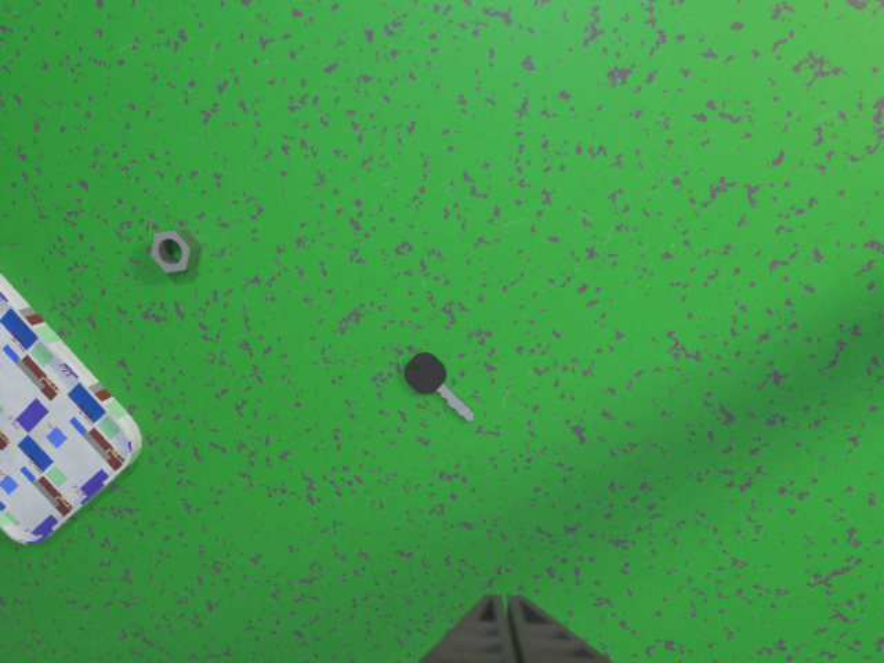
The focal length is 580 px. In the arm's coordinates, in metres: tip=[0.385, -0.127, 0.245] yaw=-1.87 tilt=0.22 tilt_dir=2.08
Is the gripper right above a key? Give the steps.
Key: pixel (434, 381)
Spot straight below the gripper: (539, 296)
Gap right in the picture ≈ -0.063 m
Gap up in the picture ≈ -0.060 m
Picture right, in the arm's axes = (cos(yaw), sin(yaw)) = (cos(-1.87), sin(-1.87)) = (-0.295, -0.956)
Picture up, in the arm's axes = (-sin(yaw), cos(yaw)) = (0.956, -0.295)
Move = gap right × picture right + gap up × picture up = -0.063 × (-0.295, -0.956) + (-0.060) × (0.956, -0.295) = (-0.039, 0.078) m
Target = tip + move = (0.385, -0.127) + (-0.039, 0.078) = (0.346, -0.049) m
Distance to move = √((-0.039)² + 0.078²) = 0.087 m
Lined up (within 0.02 m)? 0.087 ≥ 0.02, so no
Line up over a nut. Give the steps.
Nut: pixel (166, 252)
Spot straight below the gripper: (539, 296)
Gap right in the picture ≈ -0.246 m
Gap up in the picture ≈ 0.016 m
Picture right, in the arm's axes = (cos(yaw), sin(yaw)) = (cos(-1.87), sin(-1.87)) = (-0.295, -0.956)
Picture up, in the arm's axes = (-sin(yaw), cos(yaw)) = (0.956, -0.295)
Move = gap right × picture right + gap up × picture up = -0.246 × (-0.295, -0.956) + 0.016 × (0.956, -0.295) = (0.088, 0.230) m
Target = tip + move = (0.385, -0.127) + (0.088, 0.230) = (0.473, 0.103) m
Distance to move = √(0.088² + 0.230²) = 0.246 m
Lined up already (within 0.02 m)? 0.246 ≥ 0.02, so no
